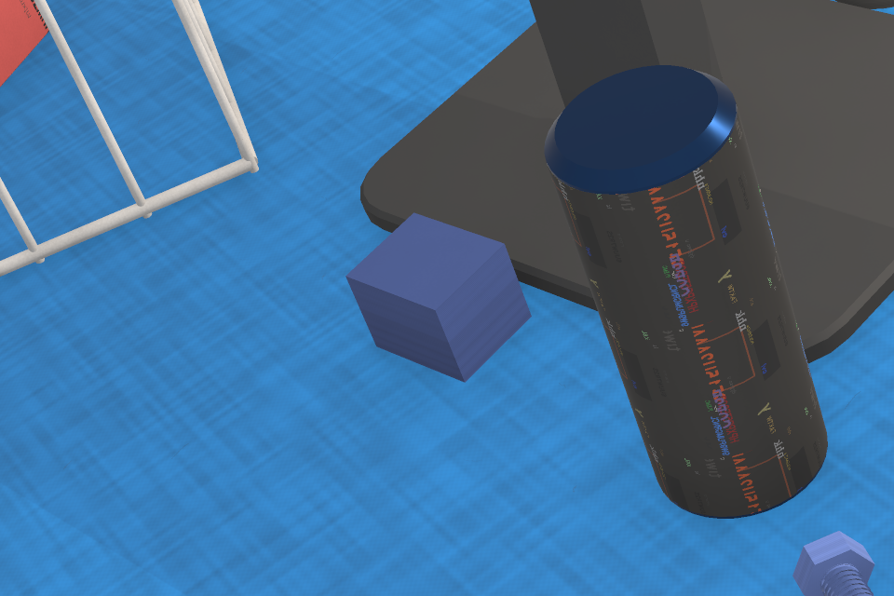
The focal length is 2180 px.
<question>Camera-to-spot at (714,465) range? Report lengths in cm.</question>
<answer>I'd say 62.8 centimeters.</answer>
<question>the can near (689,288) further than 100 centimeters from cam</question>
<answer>no</answer>
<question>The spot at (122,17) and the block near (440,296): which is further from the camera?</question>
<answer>That would be the spot at (122,17).</answer>
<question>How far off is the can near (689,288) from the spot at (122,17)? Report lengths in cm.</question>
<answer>About 48.0 centimeters, straight-line.</answer>
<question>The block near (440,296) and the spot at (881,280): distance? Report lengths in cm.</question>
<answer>I'd say 14.2 centimeters.</answer>
